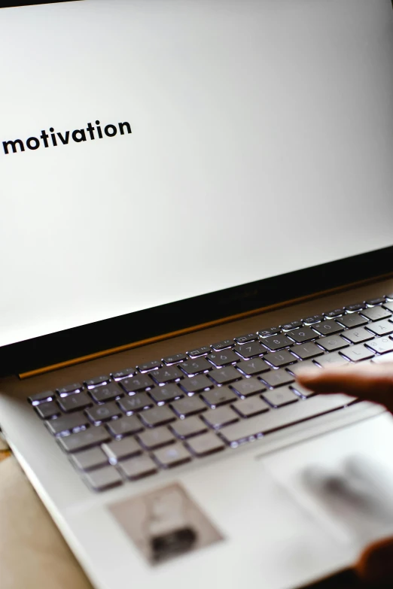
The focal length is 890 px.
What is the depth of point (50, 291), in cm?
59.8
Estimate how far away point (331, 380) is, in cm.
52.3
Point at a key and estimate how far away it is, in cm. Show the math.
Location: (281, 417)
Edges: (223, 437), (352, 398)
Size in the image = √((352 − 223)² + (437 − 398)²) = 135 px
True size ≈ 8.2 cm
Depth = focal length × true size / size in the image = 890 × 8.2 / 135 = 54.1 cm
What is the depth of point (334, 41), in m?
0.690
